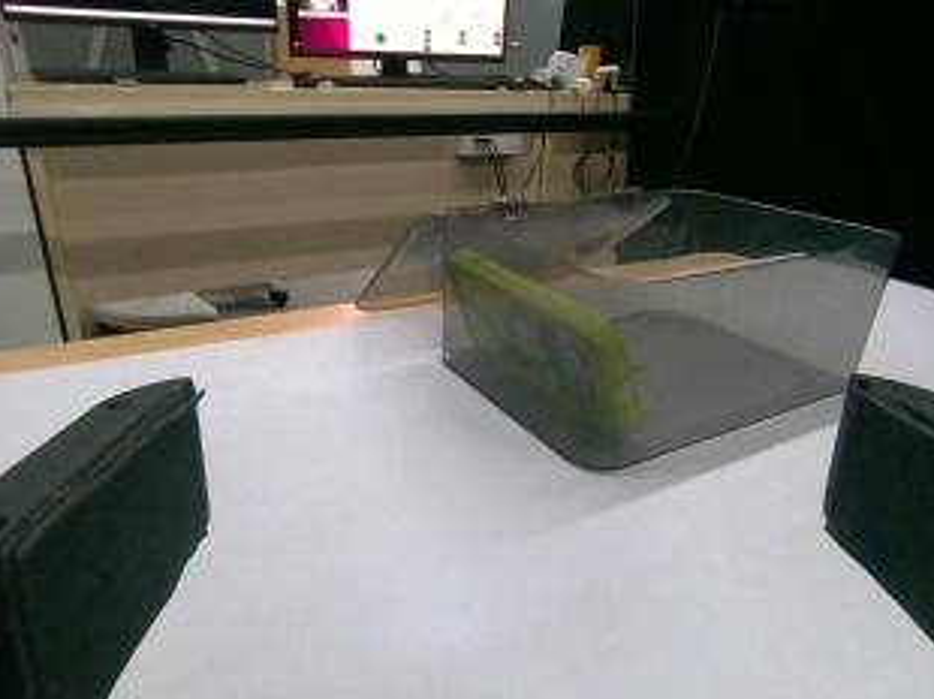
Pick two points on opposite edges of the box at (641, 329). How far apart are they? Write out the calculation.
Real size ≈ 25.5 cm
Edges: (444, 329), (869, 329)
Size in the image = 869 - 444 = 425 px
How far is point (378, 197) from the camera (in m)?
1.58
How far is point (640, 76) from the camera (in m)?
1.45
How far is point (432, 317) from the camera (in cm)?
51.0
